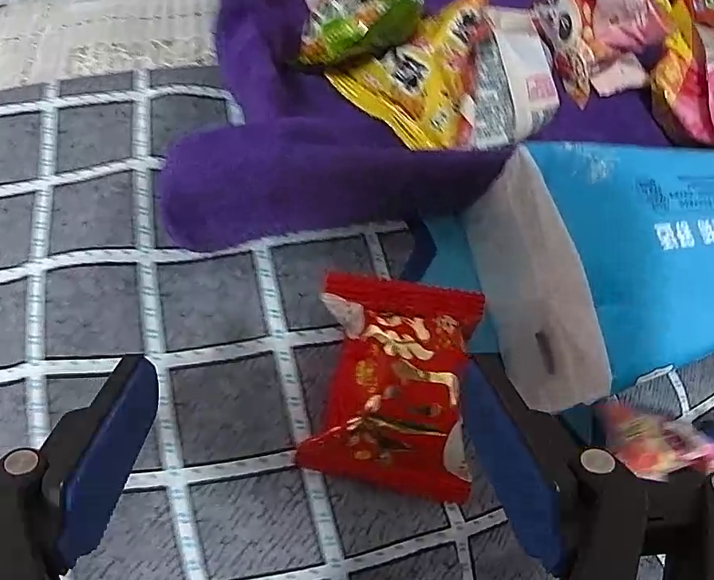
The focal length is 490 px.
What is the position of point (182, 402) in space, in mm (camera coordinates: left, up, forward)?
(56, -38, 151)

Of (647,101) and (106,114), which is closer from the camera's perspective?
(106,114)

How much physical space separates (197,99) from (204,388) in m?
0.12

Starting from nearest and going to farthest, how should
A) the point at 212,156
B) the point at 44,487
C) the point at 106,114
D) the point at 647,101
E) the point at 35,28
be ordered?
1. the point at 44,487
2. the point at 212,156
3. the point at 106,114
4. the point at 35,28
5. the point at 647,101

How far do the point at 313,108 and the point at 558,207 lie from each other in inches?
4.34

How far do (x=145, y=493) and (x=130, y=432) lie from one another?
0.06 meters

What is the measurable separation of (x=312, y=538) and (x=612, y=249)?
0.13m

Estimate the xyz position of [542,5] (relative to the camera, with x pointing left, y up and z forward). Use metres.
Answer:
(-0.113, 0.161, 0.238)

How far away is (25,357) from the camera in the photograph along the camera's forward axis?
0.14 metres

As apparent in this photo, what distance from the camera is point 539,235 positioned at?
0.15 metres

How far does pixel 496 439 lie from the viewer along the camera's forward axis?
9.6cm

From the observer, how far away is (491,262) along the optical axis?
183 mm

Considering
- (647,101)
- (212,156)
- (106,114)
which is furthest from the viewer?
(647,101)

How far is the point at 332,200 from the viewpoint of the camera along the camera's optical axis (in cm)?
16.8

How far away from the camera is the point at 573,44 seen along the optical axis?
0.749 ft

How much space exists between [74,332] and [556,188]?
16.8 centimetres

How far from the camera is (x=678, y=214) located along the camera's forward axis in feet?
0.50

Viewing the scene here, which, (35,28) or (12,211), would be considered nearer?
(12,211)

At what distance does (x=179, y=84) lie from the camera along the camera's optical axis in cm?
19.4

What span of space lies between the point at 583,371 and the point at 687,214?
0.254 ft

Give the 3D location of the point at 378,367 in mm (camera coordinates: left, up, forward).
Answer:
(-6, -23, 144)

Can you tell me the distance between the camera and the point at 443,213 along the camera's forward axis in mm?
195

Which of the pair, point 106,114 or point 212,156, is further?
point 106,114
